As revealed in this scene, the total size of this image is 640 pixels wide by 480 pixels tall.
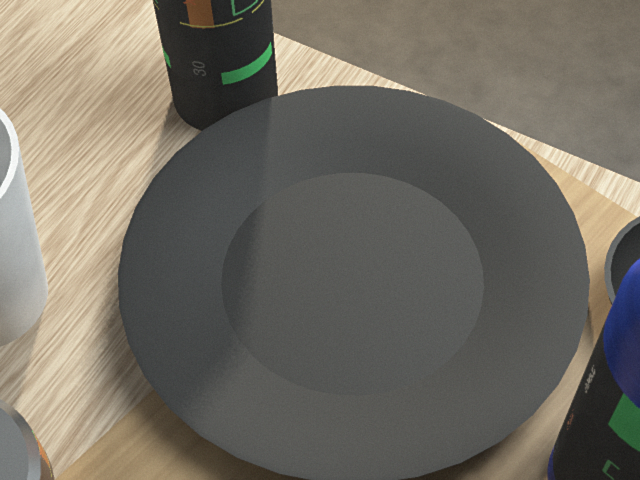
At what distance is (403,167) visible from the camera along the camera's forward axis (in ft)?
1.806

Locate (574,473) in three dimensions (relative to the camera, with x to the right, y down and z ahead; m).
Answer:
(0.102, 0.093, 0.417)

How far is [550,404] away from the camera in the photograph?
1.573 ft

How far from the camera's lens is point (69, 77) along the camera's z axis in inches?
23.80

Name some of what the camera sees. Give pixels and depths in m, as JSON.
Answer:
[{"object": "plate", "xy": [353, 284], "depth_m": 0.513}]

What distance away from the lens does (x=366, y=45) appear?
70.72 inches

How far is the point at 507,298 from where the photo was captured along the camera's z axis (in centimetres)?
50.2

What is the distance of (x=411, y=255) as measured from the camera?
522 millimetres

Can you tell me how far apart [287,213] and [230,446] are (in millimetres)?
137

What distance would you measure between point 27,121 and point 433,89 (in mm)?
1217

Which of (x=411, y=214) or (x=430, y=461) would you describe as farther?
(x=411, y=214)

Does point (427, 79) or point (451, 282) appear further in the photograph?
point (427, 79)

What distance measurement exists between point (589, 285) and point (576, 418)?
106 millimetres

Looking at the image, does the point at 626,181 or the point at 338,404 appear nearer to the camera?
the point at 338,404

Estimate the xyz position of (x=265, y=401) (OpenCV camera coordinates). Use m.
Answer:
(-0.025, 0.073, 0.472)

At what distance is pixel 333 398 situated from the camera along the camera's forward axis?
47.8 cm

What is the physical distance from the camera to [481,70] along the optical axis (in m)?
1.758

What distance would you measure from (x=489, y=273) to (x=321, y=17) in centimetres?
138.7
